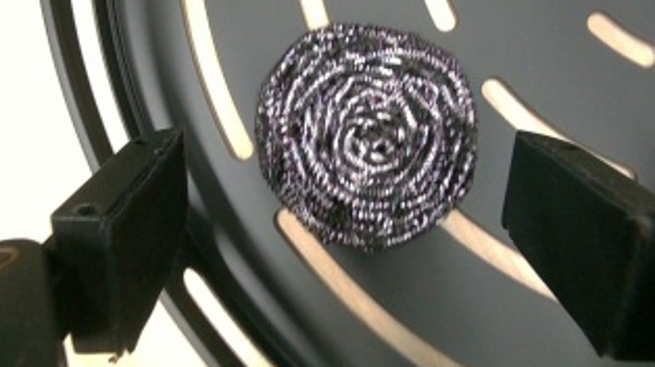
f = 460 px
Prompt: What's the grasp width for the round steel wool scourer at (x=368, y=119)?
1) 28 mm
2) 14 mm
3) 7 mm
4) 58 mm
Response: 4

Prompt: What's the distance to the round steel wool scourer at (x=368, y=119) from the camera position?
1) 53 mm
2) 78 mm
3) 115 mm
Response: 3

